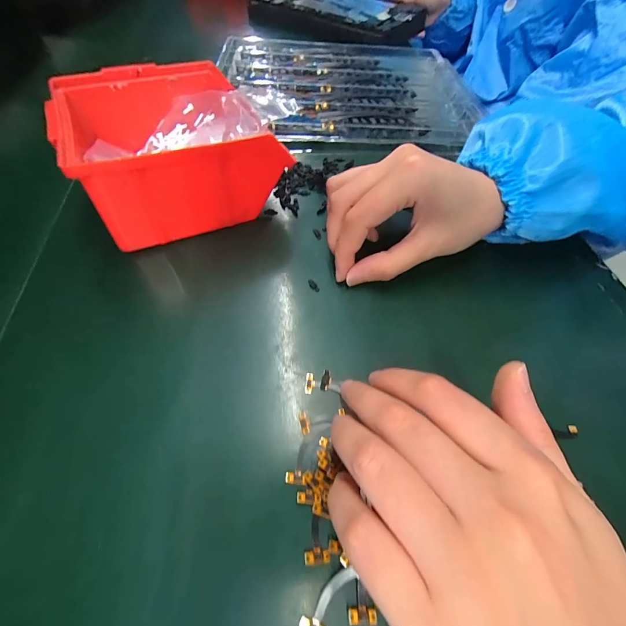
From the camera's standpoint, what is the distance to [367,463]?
0.350 ft

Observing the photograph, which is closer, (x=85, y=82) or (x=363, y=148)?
(x=85, y=82)

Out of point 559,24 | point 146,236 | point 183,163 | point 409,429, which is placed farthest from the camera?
point 559,24

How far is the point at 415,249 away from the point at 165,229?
164mm

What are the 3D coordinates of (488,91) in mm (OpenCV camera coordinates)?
(318, -402, 594)

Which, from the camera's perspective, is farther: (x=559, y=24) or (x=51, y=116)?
(x=559, y=24)

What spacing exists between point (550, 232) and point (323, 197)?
160 millimetres

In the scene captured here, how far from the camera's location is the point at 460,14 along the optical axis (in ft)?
1.97

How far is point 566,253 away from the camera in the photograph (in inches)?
9.28

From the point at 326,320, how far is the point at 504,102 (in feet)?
2.13

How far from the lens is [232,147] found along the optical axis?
0.631 ft

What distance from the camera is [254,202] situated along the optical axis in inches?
9.21

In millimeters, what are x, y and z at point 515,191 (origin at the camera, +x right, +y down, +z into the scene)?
(122, -73, 198)

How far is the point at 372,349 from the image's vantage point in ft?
0.68

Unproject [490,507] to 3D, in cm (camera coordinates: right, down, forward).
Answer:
(5.1, 5.6, 9.4)

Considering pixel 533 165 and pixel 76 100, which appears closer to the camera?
pixel 533 165

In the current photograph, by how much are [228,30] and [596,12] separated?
0.61 meters

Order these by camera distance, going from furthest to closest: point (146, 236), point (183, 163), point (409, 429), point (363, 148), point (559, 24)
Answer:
point (559, 24) → point (363, 148) → point (146, 236) → point (183, 163) → point (409, 429)

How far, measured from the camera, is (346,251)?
0.20 metres

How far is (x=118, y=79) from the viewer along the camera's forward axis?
24.1cm

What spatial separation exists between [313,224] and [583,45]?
0.54 metres

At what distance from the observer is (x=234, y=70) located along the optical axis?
0.37m

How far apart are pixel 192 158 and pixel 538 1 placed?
64.5 centimetres
